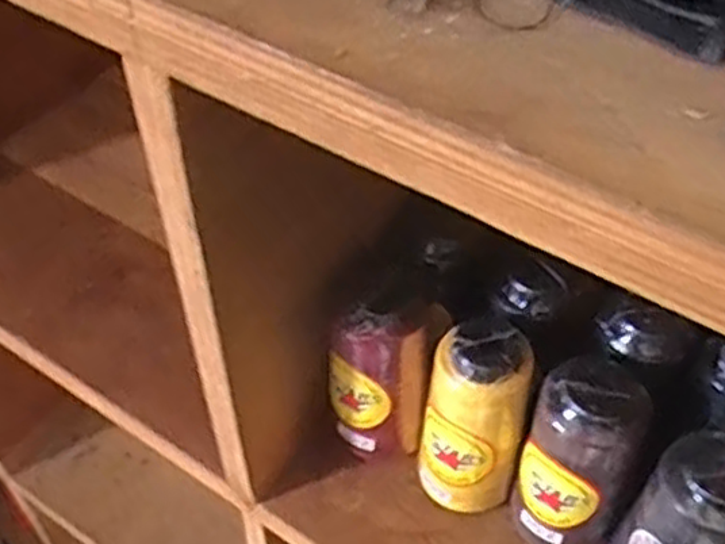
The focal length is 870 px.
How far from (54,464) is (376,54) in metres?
0.706

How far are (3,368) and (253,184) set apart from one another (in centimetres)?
47.5

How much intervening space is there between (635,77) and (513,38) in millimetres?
32

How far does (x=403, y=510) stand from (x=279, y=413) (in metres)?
0.081

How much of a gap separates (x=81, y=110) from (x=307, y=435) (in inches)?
12.75

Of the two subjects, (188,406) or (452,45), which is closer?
(452,45)

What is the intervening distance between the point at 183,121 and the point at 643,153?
0.141 meters

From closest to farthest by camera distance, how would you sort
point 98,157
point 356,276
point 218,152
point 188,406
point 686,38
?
point 686,38, point 218,152, point 356,276, point 188,406, point 98,157

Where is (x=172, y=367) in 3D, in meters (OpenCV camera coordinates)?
(-0.110, 0.055, 0.507)

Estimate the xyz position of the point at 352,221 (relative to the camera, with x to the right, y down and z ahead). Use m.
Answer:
(-0.004, -0.022, 0.384)

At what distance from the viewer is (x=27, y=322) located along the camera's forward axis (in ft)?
1.724

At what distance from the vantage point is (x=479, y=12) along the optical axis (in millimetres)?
230

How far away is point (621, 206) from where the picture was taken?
18.6 cm

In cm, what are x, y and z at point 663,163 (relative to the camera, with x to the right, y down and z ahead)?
(6.7, -2.4, 19.2)

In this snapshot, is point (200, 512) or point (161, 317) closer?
point (161, 317)

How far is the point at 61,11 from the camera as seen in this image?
0.864ft

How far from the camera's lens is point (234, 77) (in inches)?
9.22

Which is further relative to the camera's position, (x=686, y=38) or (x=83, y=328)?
(x=83, y=328)

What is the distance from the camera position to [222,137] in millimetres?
289

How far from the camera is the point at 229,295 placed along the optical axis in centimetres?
36.1

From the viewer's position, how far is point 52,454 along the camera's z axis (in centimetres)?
84.8

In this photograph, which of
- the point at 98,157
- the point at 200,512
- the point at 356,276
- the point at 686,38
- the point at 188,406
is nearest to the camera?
the point at 686,38

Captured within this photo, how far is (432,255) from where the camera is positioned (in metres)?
0.420
